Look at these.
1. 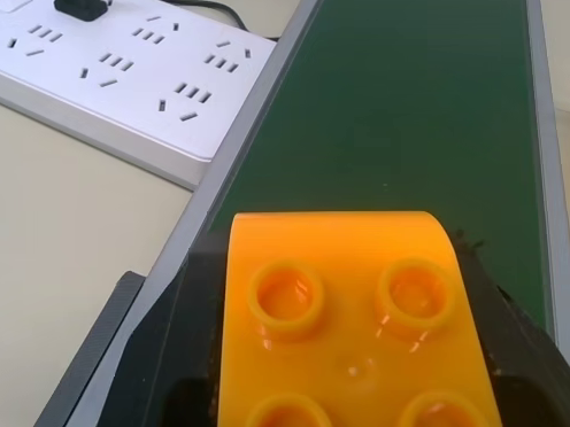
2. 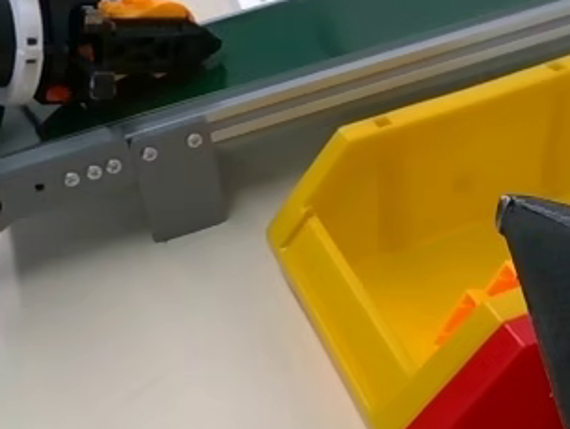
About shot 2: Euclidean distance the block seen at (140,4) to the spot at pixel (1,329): 7.1in
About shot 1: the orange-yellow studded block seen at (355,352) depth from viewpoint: 2.5in
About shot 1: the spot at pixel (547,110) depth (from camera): 6.3in
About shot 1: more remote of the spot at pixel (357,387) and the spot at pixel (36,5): the spot at pixel (36,5)
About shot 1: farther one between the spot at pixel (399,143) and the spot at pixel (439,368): the spot at pixel (399,143)
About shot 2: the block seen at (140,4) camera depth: 14.5in
